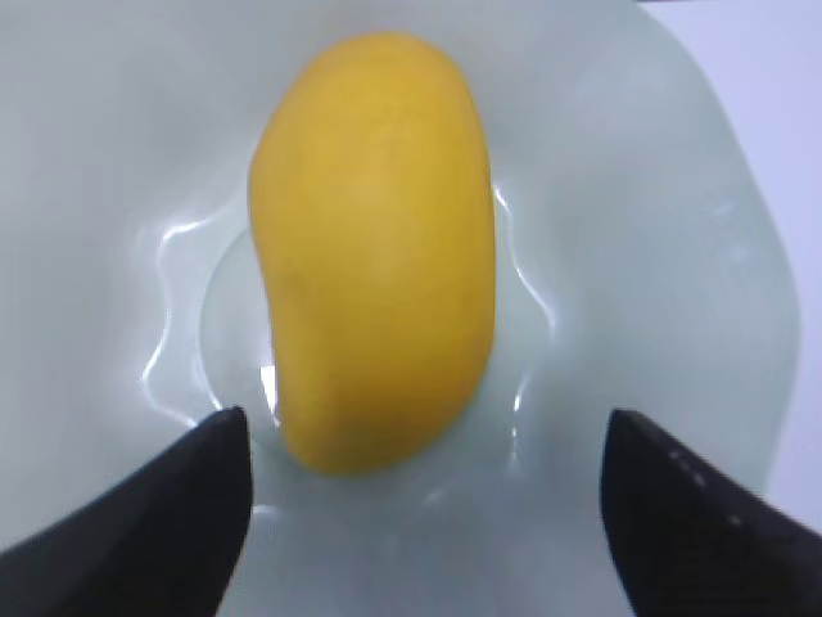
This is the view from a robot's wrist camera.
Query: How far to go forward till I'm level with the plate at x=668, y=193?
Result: 5.7 cm
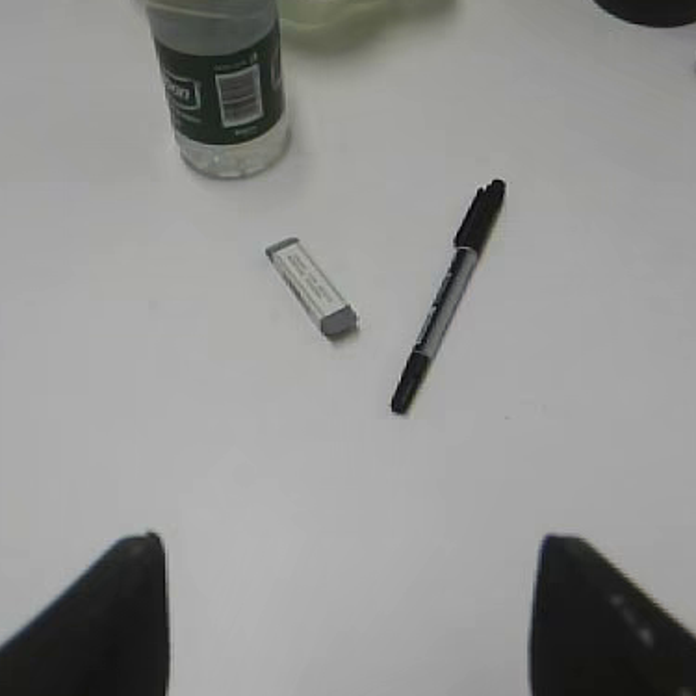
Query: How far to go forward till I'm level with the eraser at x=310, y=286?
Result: 29.8 cm
